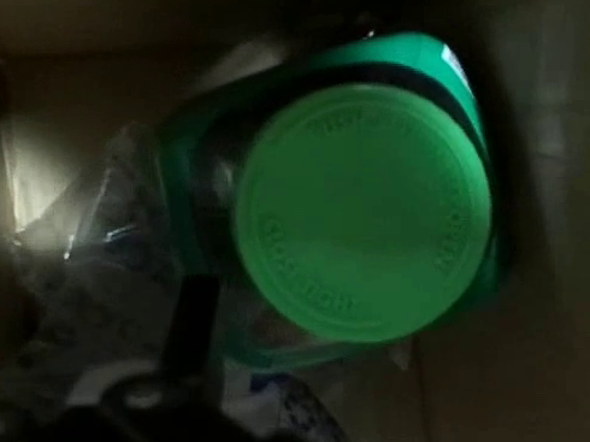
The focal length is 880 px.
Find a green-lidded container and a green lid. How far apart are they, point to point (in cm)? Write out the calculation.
Green-lidded container: pixel (325, 155), depth ≈ 19.3 cm
Green lid: pixel (363, 216), depth ≈ 19.5 cm
Offset in the image plane ≈ 1.6 cm
Depth offset = 19.5 - 19.3 = 0.2 cm
Distance = sqrt(offset in the image plane^2 + depth offset^2) = sqrt(1.6^2 + 0.2^2) = 1.6 cm
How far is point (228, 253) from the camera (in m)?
0.229
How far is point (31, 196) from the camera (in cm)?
33.5
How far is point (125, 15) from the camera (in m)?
0.254
